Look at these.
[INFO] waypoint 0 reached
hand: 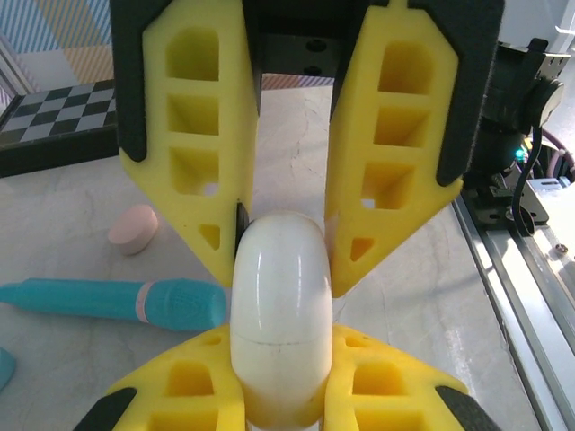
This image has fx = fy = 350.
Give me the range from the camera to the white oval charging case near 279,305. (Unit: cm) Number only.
6.2
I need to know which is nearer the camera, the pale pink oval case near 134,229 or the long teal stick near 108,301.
long teal stick
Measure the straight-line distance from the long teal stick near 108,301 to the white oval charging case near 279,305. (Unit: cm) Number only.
30.0
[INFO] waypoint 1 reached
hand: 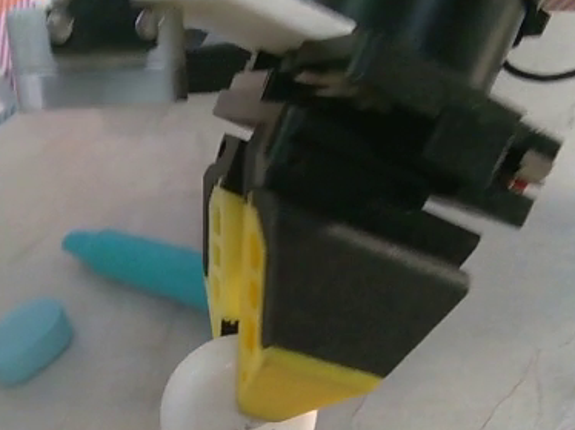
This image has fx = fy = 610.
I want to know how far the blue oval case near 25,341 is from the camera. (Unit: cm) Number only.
34.2
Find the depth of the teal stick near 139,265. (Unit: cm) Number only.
37.3
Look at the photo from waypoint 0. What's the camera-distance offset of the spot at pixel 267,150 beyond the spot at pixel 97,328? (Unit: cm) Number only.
16.3
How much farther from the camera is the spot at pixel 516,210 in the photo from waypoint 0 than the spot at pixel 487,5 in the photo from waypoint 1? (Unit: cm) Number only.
19.4
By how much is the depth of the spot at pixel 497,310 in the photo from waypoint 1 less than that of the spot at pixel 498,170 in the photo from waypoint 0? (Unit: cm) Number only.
5.5
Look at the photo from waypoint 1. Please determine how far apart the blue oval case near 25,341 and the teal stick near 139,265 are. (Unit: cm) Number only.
8.3
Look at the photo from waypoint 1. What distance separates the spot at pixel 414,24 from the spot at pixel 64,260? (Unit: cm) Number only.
35.0
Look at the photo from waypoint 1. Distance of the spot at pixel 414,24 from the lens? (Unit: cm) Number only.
15.2
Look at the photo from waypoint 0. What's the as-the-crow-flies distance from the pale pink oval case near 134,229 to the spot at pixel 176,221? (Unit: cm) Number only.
33.3
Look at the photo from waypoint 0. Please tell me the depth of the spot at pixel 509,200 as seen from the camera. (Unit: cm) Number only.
37.2
